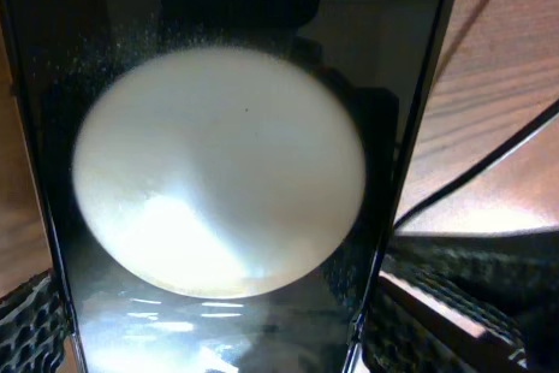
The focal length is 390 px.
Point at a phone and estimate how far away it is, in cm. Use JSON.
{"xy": [337, 5], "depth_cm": 6.6}
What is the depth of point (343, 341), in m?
0.10
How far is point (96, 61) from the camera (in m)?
0.07
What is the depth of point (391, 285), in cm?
8.7
